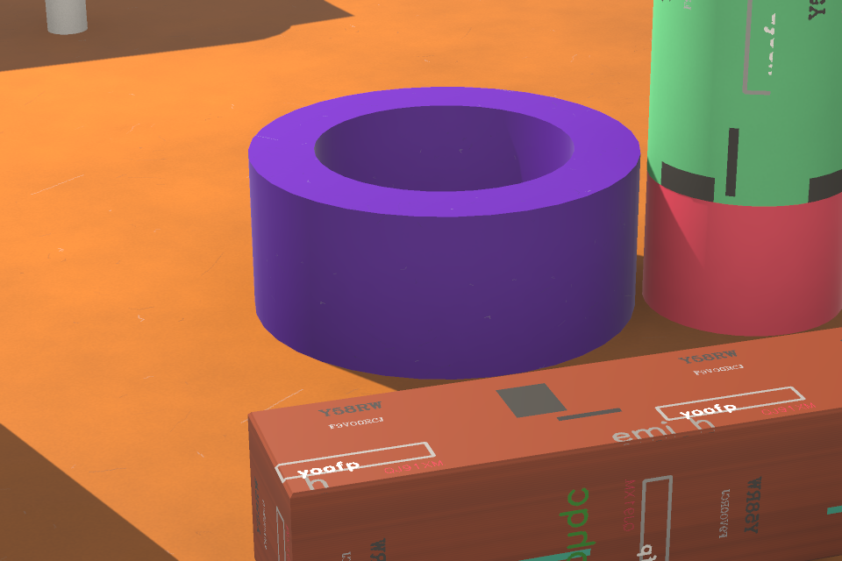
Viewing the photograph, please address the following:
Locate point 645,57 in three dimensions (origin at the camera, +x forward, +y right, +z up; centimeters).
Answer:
(82.2, 9.3, 9.3)

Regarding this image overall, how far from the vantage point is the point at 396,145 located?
613mm

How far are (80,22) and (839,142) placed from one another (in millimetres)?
414

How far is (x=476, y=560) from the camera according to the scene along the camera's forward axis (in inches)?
16.74

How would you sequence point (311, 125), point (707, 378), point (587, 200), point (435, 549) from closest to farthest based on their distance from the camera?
point (435, 549), point (707, 378), point (587, 200), point (311, 125)

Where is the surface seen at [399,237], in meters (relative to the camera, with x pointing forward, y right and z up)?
(0.528, -0.006, 0.012)

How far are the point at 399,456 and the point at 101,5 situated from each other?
1.738 feet

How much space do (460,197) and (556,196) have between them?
2.6 centimetres

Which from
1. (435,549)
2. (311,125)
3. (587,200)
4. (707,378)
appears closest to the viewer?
(435,549)

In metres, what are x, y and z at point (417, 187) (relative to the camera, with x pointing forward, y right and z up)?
(0.621, -0.001, 0.029)

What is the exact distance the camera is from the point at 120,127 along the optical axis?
74.4cm

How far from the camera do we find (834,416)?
1.441 ft

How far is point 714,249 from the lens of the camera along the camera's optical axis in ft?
1.84

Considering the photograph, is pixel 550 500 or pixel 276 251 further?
pixel 276 251

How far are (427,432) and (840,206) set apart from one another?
0.19 meters

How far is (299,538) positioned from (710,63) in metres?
0.20

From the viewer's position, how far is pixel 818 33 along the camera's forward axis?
53.4 centimetres

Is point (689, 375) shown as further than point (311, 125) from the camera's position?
No

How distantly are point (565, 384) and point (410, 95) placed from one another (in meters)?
0.19

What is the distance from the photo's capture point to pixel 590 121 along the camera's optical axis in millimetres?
596

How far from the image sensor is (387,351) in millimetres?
542

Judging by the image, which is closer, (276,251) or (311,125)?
(276,251)

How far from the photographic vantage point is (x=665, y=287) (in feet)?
1.89
